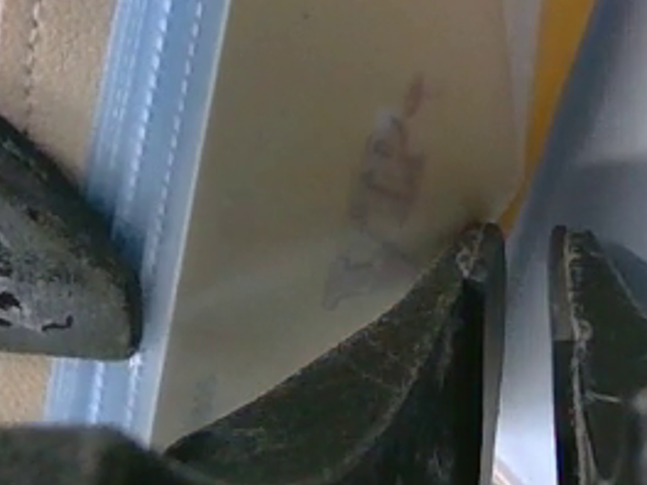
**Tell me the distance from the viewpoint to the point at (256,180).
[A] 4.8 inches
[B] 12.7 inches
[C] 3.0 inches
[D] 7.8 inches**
[A] 4.8 inches

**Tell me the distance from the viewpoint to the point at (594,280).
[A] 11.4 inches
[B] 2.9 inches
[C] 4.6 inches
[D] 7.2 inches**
[C] 4.6 inches

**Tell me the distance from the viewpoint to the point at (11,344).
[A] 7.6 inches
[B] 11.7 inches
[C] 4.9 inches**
[C] 4.9 inches

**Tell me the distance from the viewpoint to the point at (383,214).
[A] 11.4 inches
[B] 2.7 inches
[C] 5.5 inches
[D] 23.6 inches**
[C] 5.5 inches

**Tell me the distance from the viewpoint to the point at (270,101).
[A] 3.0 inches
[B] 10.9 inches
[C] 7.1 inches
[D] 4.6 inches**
[D] 4.6 inches

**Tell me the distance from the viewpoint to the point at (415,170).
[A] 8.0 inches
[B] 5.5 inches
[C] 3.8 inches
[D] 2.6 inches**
[B] 5.5 inches

